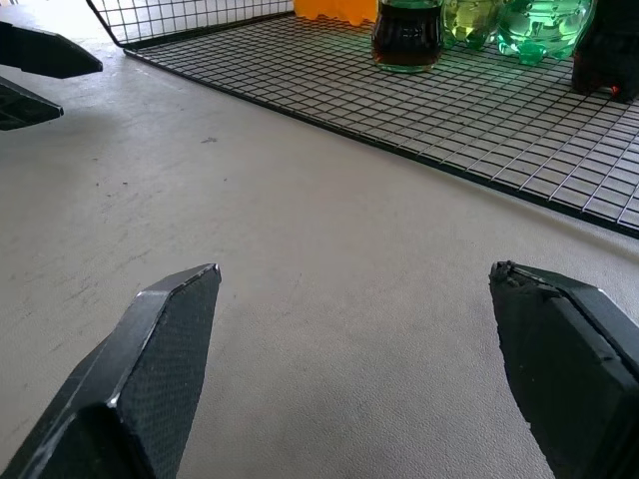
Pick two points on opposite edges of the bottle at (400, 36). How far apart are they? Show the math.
Real size ≈ 5.2 cm
Endpoints: (372, 36), (441, 36)
Size in the image = 441 − 372 = 69 px
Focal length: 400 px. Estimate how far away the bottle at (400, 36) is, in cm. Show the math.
Distance = focal length × real size ÷ size in the image = 400 × 5.2 ÷ 69 = 30.1 cm
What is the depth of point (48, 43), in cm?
26.1
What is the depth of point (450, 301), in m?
0.130
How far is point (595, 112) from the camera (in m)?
0.238
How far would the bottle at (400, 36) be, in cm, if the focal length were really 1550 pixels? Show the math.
Distance = focal length × real size ÷ size in the image = 1550 × 5.2 ÷ 69 = 116.8 cm
